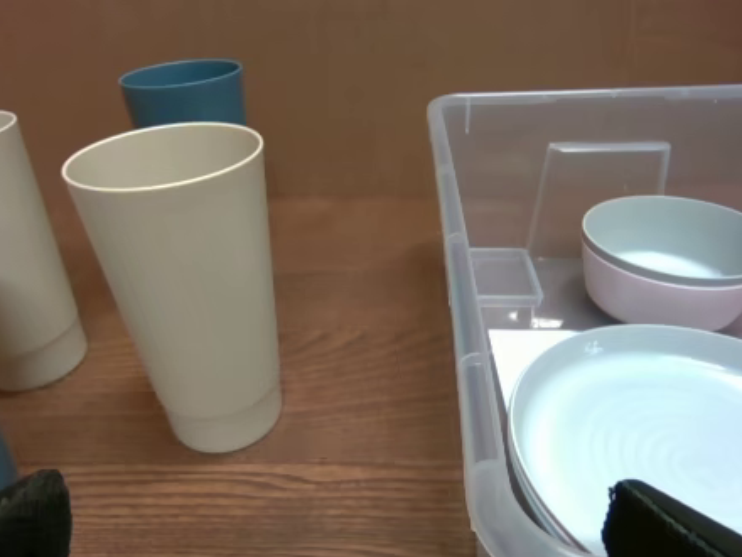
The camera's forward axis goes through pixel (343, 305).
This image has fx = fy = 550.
Report the 3D vector pointing from the gripper's fingertips to the beige cup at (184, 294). Axes: x right, y down, z forward. Units: cm.
(-7.0, -3.9, 15.0)
